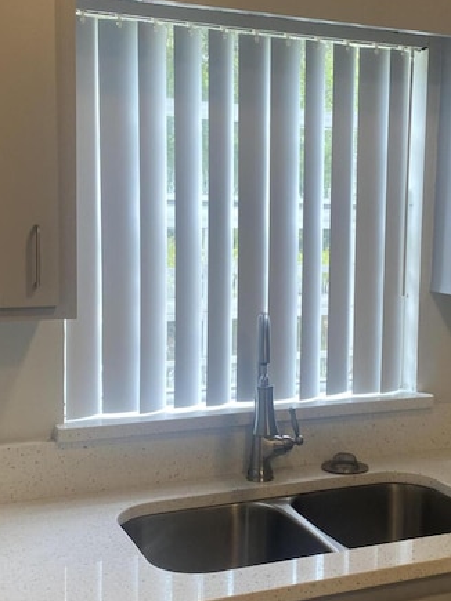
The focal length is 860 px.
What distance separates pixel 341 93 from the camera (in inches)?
81.3

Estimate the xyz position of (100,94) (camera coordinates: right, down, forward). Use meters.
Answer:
(-0.27, -0.44, 1.87)

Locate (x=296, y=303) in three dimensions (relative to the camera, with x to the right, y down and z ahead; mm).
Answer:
(175, 7, 2089)

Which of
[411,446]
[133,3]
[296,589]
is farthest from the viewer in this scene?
[411,446]

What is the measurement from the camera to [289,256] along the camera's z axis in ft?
6.77

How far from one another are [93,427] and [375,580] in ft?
2.35

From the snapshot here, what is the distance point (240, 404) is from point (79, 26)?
925mm

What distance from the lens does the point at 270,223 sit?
2049 mm

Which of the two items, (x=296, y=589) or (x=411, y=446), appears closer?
(x=296, y=589)

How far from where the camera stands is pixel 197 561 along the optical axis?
6.21 ft

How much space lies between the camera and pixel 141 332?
77.3 inches

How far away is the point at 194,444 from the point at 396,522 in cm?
52

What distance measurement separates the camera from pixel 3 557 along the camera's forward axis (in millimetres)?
1581

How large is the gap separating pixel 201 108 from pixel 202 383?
2.09 feet

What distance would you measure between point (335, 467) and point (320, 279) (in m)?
0.46

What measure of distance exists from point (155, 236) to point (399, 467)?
81cm

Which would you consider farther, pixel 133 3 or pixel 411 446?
pixel 411 446

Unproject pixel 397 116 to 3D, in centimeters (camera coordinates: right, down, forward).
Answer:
(44, -47, 214)

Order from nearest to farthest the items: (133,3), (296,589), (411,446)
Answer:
(296,589)
(133,3)
(411,446)

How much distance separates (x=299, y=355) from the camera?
2116 mm

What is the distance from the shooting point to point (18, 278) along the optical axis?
5.12 feet

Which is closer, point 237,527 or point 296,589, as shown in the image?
point 296,589

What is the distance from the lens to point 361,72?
2081 mm
